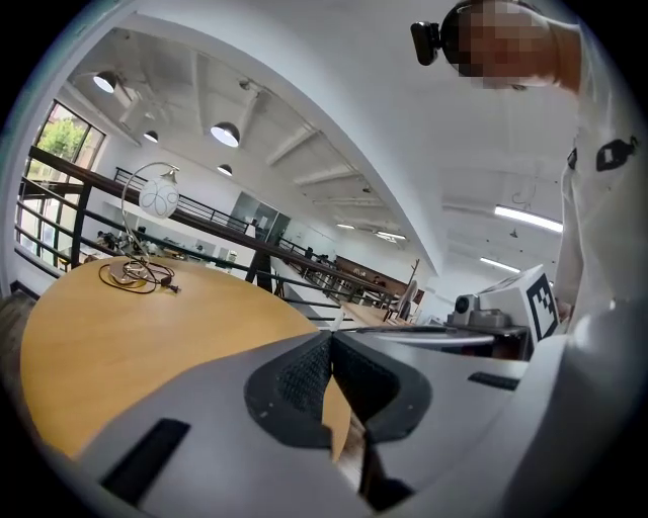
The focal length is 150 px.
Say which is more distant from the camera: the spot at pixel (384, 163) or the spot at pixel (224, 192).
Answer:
That would be the spot at pixel (224, 192).
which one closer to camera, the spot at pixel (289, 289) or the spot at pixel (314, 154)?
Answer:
I'd say the spot at pixel (314, 154).
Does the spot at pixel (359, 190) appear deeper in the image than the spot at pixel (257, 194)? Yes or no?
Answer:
no
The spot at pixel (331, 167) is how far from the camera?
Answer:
Its depth is about 4.19 m.
